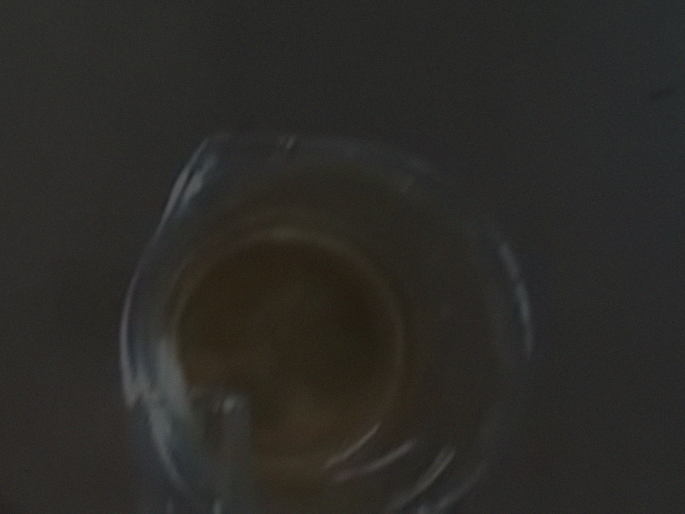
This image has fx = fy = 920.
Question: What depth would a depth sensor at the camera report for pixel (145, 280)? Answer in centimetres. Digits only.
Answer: 25.5

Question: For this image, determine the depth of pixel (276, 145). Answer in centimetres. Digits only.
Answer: 26.9

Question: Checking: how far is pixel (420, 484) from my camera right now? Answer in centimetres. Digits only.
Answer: 26.8

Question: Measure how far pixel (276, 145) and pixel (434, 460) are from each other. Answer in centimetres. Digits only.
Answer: 10.3

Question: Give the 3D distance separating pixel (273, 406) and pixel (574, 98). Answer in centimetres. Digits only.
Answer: 13.0

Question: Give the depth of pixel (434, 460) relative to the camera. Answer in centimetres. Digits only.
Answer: 27.0

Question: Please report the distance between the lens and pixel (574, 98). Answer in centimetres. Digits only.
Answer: 29.1

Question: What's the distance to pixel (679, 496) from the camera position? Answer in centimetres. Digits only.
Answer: 28.6

